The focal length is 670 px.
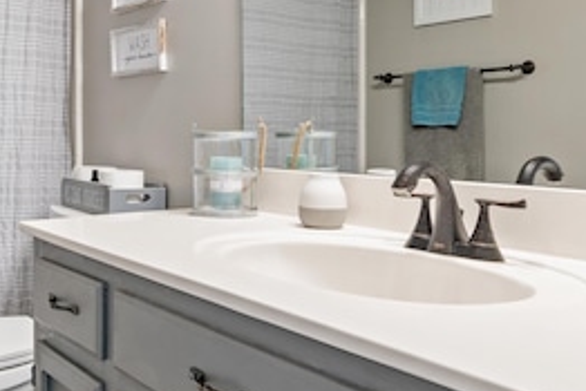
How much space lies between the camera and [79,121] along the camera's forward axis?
2456 millimetres

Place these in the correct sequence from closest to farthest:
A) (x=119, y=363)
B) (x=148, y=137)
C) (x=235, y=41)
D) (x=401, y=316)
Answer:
(x=401, y=316) → (x=119, y=363) → (x=235, y=41) → (x=148, y=137)

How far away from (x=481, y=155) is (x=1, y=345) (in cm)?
134

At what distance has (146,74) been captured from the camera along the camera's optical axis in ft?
6.90

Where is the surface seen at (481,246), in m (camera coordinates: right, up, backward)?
(0.29, -0.08, -1.17)

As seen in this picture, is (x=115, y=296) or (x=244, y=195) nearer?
(x=115, y=296)

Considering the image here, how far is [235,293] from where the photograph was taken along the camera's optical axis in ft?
2.86

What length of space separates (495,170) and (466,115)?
12cm

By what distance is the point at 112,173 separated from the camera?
2.01 meters

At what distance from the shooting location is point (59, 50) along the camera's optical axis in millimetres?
2380

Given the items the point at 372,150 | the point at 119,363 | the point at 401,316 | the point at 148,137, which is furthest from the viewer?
the point at 148,137

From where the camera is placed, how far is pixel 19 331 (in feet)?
6.23

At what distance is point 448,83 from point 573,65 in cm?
24

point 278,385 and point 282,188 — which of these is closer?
point 278,385

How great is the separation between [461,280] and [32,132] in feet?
5.67

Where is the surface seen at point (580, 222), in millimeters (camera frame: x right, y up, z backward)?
(441, -35, -1181)

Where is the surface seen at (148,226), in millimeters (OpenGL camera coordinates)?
(-319, -68, -1434)

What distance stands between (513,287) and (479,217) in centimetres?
18

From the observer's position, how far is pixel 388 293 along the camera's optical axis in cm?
124

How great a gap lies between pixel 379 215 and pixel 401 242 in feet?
0.49

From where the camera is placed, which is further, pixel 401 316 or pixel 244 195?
pixel 244 195

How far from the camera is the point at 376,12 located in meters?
1.46

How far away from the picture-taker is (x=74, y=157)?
247 cm
